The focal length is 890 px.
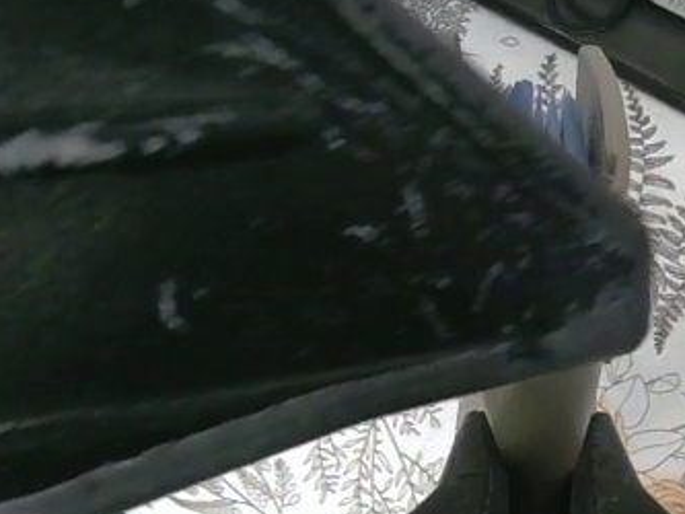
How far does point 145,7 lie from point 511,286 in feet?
0.109

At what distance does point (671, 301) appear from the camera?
276 mm

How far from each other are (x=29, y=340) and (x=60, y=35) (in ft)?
0.065

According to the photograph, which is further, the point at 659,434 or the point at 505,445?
the point at 659,434

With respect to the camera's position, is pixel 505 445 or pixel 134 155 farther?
pixel 505 445

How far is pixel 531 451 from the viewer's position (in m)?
0.112

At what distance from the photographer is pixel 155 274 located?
0.066 meters

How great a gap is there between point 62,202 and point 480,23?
0.945ft

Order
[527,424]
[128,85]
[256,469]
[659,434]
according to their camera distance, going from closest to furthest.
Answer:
1. [128,85]
2. [527,424]
3. [659,434]
4. [256,469]

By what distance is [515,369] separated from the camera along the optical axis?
7.4 centimetres

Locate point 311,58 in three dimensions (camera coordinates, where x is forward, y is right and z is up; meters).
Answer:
(0.064, -0.002, 0.013)

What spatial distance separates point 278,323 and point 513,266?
0.063ft

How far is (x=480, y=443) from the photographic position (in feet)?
0.397

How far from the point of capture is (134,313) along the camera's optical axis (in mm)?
66

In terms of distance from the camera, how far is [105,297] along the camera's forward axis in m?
0.065

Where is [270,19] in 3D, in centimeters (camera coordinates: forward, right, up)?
(6.3, -0.4, 1.6)

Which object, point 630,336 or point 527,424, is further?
point 527,424

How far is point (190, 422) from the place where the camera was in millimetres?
67

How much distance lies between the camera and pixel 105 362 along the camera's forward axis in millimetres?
67

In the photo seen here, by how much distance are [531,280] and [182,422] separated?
1.15 inches

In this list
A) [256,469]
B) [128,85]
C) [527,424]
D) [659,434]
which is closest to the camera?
[128,85]

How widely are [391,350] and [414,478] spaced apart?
23.7 centimetres

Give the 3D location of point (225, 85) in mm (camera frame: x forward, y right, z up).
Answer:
(63, -7, 11)
